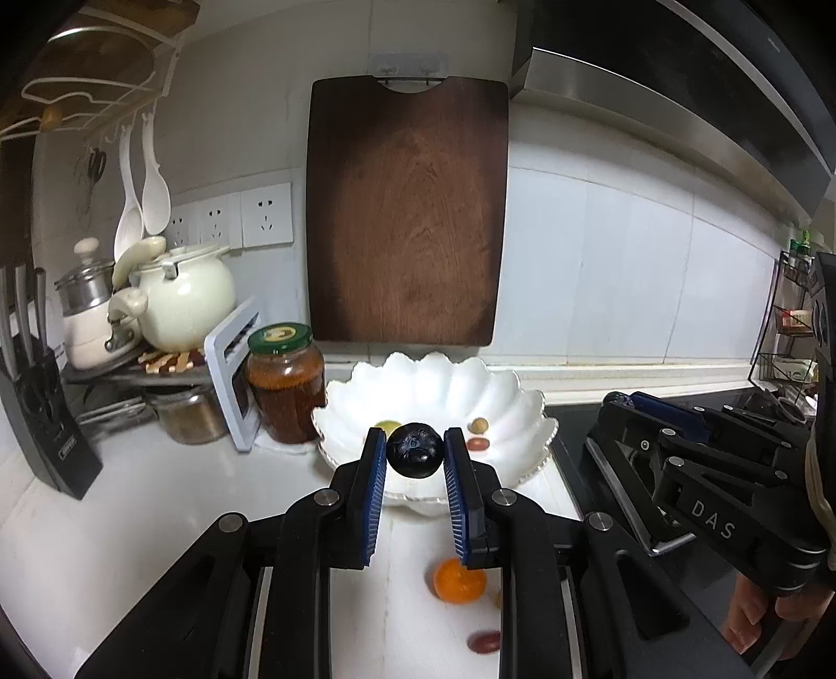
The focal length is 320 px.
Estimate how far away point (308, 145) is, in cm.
34.7
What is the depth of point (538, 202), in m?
0.41
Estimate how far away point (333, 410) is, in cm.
38.8
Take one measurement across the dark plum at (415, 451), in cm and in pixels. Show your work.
Real span ≈ 2.2 cm
Edges: (415, 422), (415, 478)
Apparent span = 478 - 422 = 56 px
